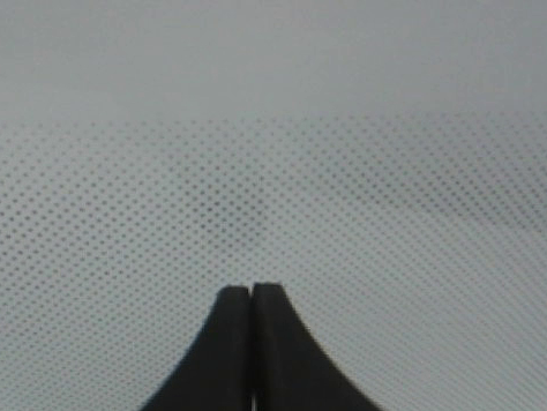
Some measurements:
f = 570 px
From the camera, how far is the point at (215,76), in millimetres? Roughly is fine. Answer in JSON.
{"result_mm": 210}
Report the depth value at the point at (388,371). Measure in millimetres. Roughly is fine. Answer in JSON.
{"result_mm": 263}
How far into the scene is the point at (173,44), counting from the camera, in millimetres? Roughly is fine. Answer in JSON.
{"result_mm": 204}
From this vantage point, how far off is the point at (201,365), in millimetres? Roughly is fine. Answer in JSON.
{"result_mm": 87}
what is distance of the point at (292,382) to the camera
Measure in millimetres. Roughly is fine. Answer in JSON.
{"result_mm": 82}
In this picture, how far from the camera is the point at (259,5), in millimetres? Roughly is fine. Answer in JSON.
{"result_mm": 204}
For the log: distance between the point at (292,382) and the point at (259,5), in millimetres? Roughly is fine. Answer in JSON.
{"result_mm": 156}
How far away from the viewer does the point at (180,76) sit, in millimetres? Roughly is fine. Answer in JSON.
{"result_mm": 208}
